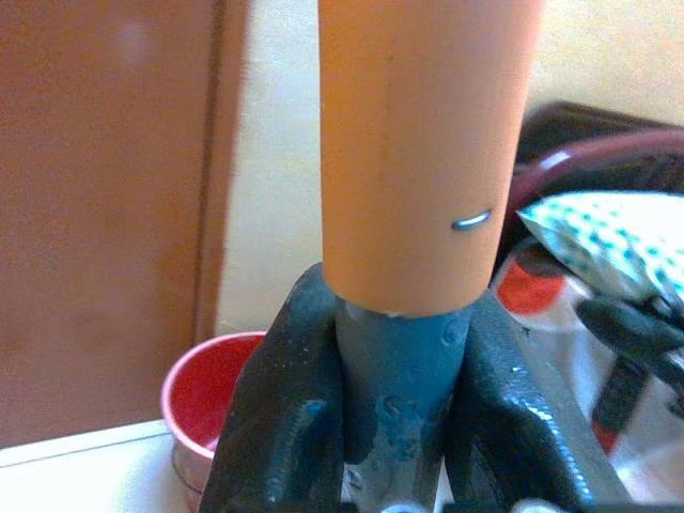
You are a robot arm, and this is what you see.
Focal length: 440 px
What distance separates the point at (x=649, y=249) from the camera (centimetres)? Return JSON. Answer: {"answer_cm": 64.9}
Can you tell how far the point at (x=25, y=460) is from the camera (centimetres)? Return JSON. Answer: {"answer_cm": 81.3}
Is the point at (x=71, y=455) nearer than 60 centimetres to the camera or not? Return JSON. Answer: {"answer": false}
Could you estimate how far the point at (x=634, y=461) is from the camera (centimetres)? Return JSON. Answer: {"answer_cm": 62.8}
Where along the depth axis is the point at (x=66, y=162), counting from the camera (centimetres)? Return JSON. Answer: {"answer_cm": 57.6}
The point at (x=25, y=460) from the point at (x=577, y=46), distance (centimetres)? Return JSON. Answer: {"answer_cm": 130.4}
